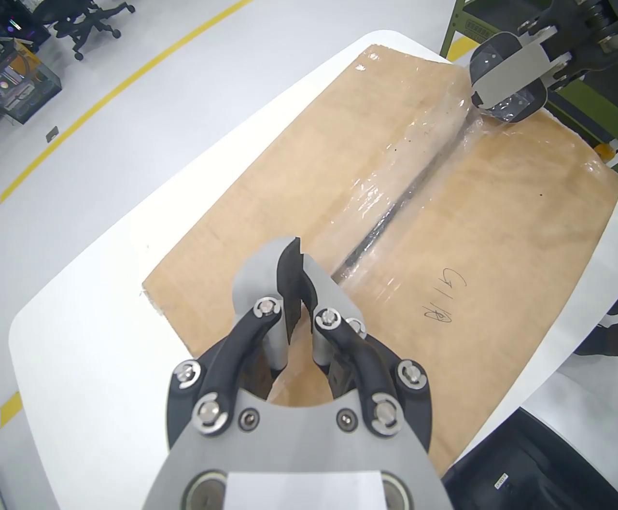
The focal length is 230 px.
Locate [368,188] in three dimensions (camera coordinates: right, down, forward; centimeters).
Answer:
(5.1, -5.2, 17.2)

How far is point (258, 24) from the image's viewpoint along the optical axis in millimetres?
1465

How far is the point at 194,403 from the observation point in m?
0.069

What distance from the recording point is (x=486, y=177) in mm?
163

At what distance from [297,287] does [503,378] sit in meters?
0.137

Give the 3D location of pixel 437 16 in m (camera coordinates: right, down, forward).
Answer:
(0.829, -1.469, 1.260)

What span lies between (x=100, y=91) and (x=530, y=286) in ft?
8.161

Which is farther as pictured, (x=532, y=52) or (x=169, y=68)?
(x=169, y=68)

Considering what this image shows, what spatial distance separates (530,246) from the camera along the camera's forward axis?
146mm

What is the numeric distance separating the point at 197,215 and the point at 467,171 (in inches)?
14.81

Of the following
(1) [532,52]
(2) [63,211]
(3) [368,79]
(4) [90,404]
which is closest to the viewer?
(1) [532,52]

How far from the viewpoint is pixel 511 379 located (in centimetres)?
12.8

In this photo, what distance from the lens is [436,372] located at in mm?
136

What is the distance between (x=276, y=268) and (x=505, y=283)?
149 mm

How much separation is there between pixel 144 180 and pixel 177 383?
1508mm

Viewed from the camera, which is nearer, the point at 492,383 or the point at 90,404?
the point at 492,383

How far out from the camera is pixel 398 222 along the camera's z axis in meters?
0.163

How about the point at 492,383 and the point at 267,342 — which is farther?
the point at 492,383

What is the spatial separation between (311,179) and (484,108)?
0.136 m

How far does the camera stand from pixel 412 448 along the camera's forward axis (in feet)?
0.188

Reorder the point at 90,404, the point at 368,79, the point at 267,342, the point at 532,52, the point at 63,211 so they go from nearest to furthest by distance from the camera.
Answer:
the point at 267,342
the point at 532,52
the point at 368,79
the point at 90,404
the point at 63,211

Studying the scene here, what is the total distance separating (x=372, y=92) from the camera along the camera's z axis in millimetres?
198

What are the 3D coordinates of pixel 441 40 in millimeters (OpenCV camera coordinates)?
(798, -1235, 1201)
